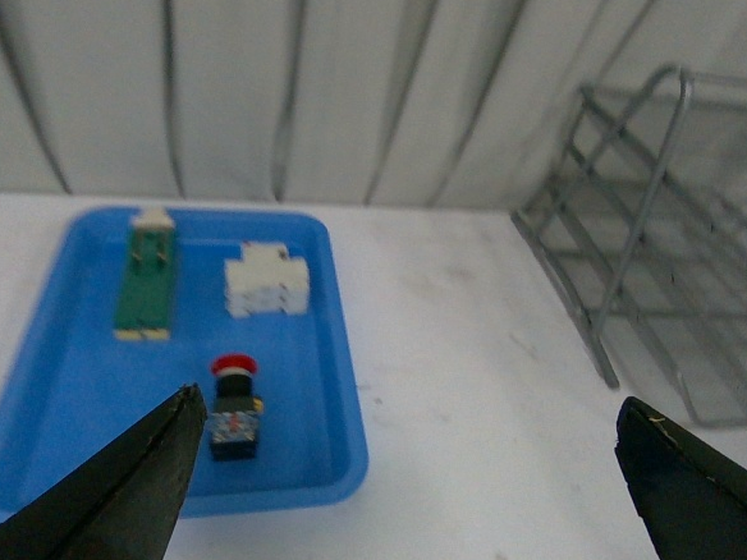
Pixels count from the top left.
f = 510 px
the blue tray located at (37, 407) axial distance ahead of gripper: 211mm.
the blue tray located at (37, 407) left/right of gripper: Left.
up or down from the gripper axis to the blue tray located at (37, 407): Down.
